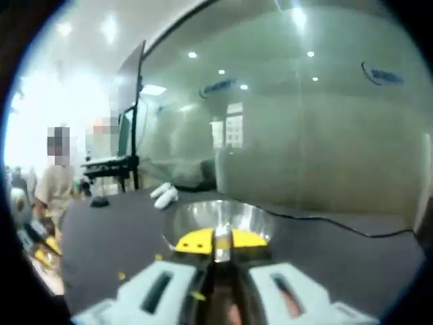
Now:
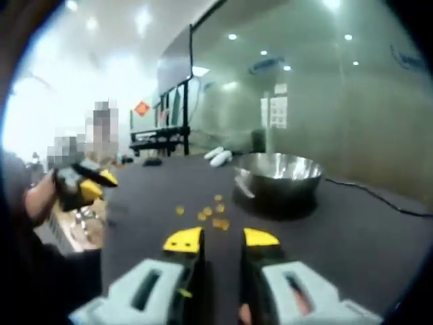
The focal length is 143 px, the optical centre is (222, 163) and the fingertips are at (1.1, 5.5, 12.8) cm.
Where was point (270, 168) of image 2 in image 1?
[212, 221]
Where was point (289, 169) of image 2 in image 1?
[234, 222]
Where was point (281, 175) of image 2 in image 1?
[224, 228]
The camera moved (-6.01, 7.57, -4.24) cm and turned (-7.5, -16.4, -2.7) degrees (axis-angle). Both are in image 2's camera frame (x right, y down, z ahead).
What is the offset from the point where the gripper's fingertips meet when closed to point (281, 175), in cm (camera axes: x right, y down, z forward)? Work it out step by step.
Match in image 1: (224, 228)
Lens distortion: too large to triangulate
Depth by eye ≈ 32.1 cm
Right of the camera ≈ 13.9 cm
Down from the camera ≈ 2.7 cm
From the fingertips = (right, down, depth) − fingertips = (13.9, 2.7, 32.1) − (1.1, 5.5, 12.8) = (12.8, -2.8, 19.3) cm
Would closing now pinch that exact spot? no
